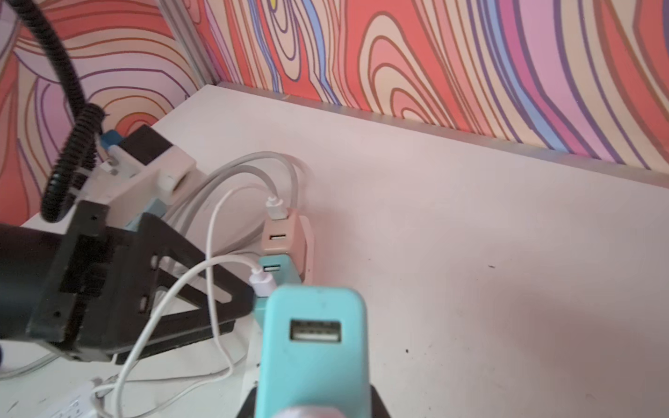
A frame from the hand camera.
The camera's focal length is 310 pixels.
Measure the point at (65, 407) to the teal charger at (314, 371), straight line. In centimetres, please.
About 31.9 centimetres.
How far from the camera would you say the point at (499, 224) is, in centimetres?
About 27.7 centimetres.
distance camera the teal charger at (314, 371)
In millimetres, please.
About 72 millimetres.
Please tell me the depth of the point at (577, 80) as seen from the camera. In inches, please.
About 11.7 inches.
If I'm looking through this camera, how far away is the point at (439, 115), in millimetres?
About 404 millimetres.
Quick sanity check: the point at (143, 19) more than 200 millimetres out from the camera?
Yes.
